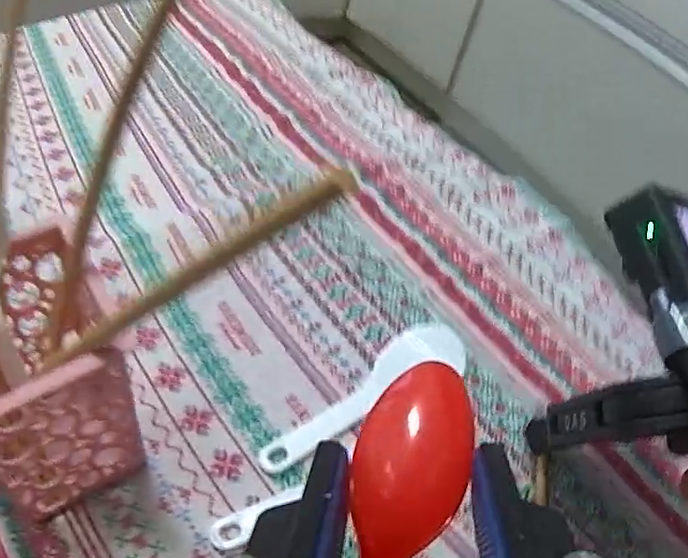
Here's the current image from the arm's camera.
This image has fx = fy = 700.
Can you tell how far the shiny red spoon at pixel column 402, row 503 is from the camera in mm? Roughly is fine.

Around 103 millimetres.

Can you tell how far the surface at column 319, row 4 is from the camera in mm? Roughly is fine.

Around 1238 millimetres.

Can you tell how far the surface at column 495, row 56 is from the camera in mm? Roughly is fine.

Around 979 millimetres.

Can you tell how far the surface at column 612, row 420 is from the camera in mm? Roughly is fine.

Around 209 millimetres.

Can you tell how far the surface at column 174, row 162 is from the camera in mm? Roughly is fine.

Around 422 millimetres.

